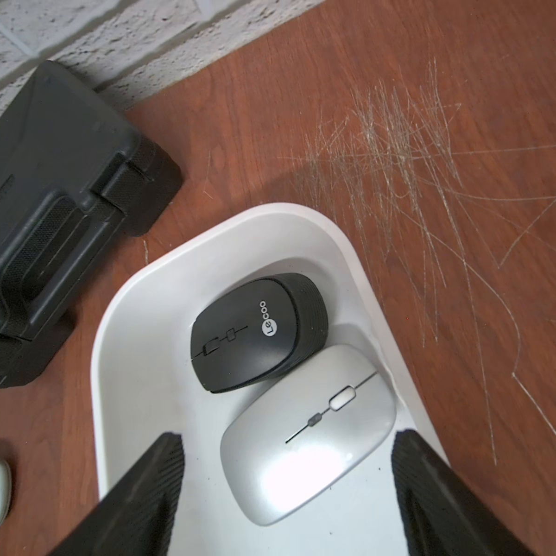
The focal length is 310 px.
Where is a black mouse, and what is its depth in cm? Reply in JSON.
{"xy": [263, 327], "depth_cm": 18.9}
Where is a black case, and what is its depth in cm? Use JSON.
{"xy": [65, 178], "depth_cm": 24.1}
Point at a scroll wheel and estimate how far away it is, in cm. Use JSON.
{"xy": [337, 402], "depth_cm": 17.1}
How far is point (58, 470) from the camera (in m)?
0.249
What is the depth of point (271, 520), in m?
0.170
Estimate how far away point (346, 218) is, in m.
0.223
